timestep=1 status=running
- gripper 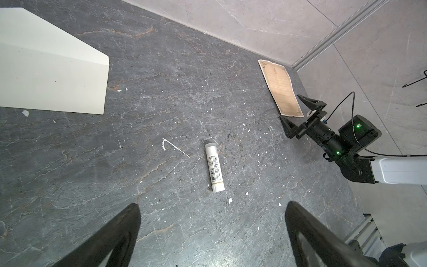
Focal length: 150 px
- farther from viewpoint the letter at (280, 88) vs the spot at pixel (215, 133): letter at (280, 88)
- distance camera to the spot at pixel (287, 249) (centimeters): 35.6
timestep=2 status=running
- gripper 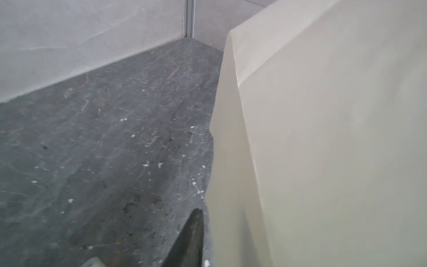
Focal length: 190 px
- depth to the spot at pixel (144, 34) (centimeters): 65.8
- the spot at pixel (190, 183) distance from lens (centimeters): 35.6
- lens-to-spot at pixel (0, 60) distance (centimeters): 41.5
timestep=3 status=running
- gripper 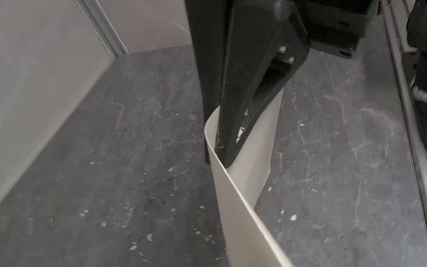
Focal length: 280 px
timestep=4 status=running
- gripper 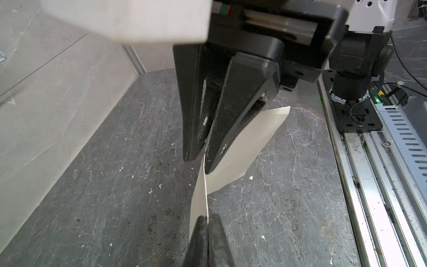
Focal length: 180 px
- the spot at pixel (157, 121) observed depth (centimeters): 55.6
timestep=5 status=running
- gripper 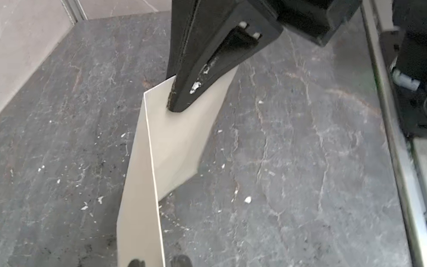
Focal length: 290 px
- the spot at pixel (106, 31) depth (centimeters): 71.1
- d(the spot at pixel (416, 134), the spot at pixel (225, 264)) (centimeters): 26.5
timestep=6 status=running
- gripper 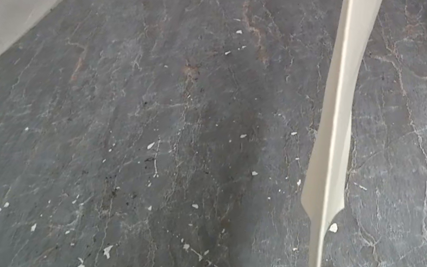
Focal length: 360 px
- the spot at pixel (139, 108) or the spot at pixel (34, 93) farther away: spot at pixel (34, 93)
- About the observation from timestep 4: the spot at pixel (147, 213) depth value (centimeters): 37.1
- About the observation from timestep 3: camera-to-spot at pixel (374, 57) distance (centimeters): 49.0
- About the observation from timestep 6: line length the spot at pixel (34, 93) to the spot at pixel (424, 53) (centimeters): 52.6
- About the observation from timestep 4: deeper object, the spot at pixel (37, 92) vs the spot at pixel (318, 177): spot at pixel (37, 92)
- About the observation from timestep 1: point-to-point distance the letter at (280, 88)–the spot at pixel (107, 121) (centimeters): 64.3
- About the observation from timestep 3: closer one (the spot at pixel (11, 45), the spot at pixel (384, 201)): spot at pixel (384, 201)
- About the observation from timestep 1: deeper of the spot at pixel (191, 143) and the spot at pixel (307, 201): spot at pixel (307, 201)
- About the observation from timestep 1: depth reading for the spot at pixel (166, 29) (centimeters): 44.2
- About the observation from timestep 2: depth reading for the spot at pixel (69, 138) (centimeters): 39.0
